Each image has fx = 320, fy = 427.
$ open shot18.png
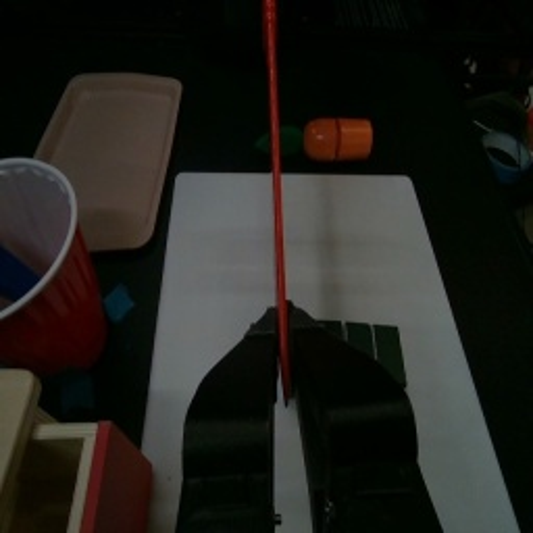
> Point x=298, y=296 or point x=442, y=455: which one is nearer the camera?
point x=442, y=455
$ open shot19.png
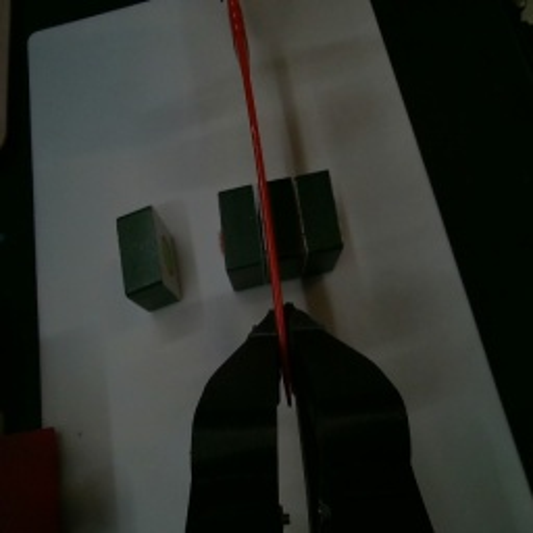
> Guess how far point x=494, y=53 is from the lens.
215 millimeters
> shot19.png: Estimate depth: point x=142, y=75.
222 millimeters
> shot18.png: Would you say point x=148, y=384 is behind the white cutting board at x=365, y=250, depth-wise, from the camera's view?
nope
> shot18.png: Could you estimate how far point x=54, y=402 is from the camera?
228 millimeters
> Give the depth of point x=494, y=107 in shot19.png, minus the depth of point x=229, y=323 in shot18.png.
-60 millimeters
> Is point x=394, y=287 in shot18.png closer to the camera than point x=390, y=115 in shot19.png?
nope
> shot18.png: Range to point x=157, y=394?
241 millimeters
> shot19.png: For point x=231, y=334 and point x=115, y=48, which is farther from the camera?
point x=115, y=48
